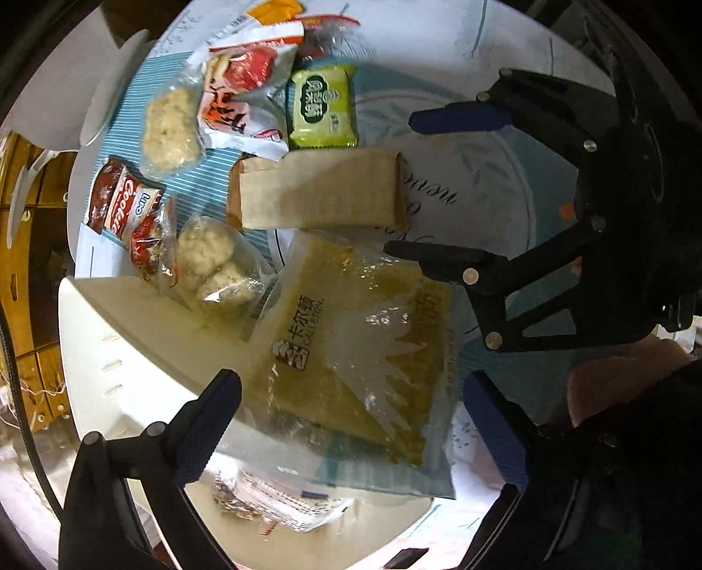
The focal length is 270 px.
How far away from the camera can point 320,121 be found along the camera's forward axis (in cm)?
16.9

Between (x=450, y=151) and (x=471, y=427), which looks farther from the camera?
(x=471, y=427)

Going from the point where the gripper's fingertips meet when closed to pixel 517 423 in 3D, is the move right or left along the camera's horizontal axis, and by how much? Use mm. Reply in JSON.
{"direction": "right", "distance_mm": 58}

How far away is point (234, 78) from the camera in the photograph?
4.83 inches

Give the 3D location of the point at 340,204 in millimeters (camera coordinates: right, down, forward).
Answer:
(-6, -65, 184)

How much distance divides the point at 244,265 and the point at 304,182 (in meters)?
0.074

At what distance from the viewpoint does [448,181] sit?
18.6 centimetres

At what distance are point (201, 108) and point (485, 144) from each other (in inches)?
8.94

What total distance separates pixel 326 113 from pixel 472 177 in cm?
12.3

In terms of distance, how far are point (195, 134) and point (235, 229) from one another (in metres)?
0.098

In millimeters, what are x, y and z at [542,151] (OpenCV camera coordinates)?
(175, -132, 171)

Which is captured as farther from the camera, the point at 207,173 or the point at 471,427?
the point at 471,427

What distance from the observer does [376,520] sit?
0.519 ft

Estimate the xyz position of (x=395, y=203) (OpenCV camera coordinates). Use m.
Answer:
(0.033, -0.066, 0.182)

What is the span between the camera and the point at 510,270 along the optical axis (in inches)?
3.88

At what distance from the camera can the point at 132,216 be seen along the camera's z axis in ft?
0.642

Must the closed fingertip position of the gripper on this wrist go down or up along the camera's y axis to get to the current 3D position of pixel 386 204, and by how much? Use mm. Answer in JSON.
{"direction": "up", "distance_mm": 100}

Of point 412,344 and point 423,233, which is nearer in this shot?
point 412,344

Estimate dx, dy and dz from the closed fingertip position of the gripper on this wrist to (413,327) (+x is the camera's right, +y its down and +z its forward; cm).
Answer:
(3.6, -1.8, 1.8)

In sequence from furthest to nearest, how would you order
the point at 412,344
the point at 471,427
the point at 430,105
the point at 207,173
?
the point at 471,427 > the point at 207,173 > the point at 430,105 > the point at 412,344

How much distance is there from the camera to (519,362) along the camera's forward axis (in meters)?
0.208

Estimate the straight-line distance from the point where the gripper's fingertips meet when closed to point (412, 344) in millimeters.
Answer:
38

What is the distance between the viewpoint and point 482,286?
107mm

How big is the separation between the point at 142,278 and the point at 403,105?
272 millimetres

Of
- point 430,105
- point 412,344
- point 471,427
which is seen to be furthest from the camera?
point 471,427

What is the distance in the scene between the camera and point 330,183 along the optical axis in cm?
18.0

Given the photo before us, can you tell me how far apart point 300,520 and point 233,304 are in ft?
0.714
